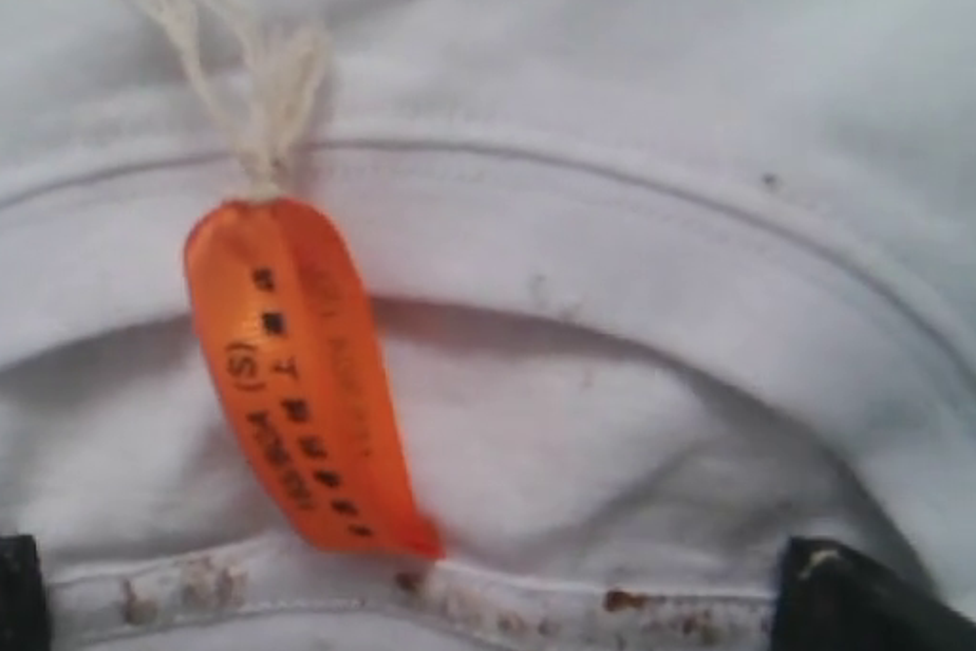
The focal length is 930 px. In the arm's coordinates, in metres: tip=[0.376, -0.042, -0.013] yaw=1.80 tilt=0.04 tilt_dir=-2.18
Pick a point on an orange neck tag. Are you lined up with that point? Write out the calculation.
Orange neck tag: at (283, 323)
Where the gripper would land: (421, 598)
Offset right in the image: about -0.015 m
Offset up in the image: about 0.041 m
Image right, in the arm's axes = (cos(yaw), sin(yaw)) = (cos(1.80), sin(1.80)) = (-0.227, 0.974)
Image up, in the arm's axes = (-sin(yaw), cos(yaw)) = (-0.974, -0.227)
Move = offset right * image right + offset up * image up = -0.015 * (-0.227, 0.974) + 0.041 * (-0.974, -0.227) = (-0.037, -0.024) m
New position = tip + move = (0.376, -0.042) + (-0.037, -0.024) = (0.339, -0.066) m
Distance to move = sqrt((-0.037)^2 + (-0.024)^2) = 0.044 m
Lined up (within 0.02 m)? 0.044 >= 0.02, so no
